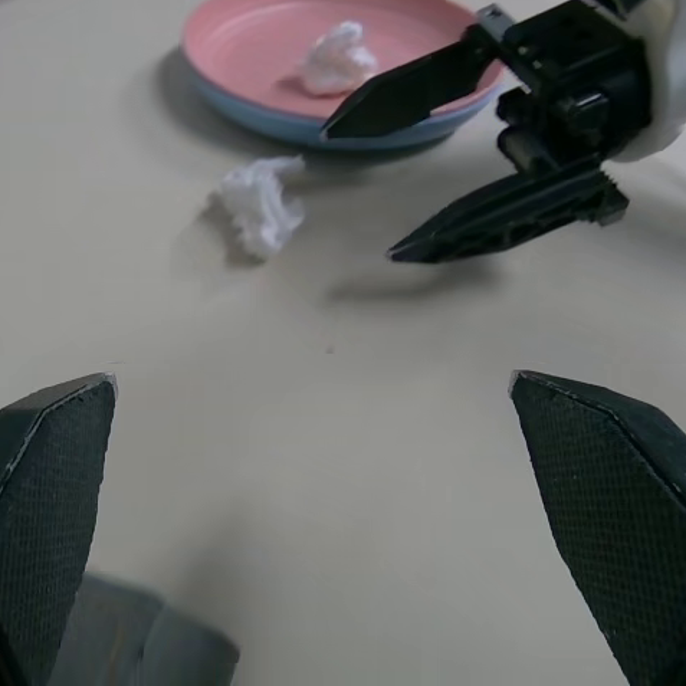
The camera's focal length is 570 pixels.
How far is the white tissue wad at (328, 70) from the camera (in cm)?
32.4
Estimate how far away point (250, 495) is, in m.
0.174
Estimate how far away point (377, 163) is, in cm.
30.1
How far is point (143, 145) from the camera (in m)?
0.307
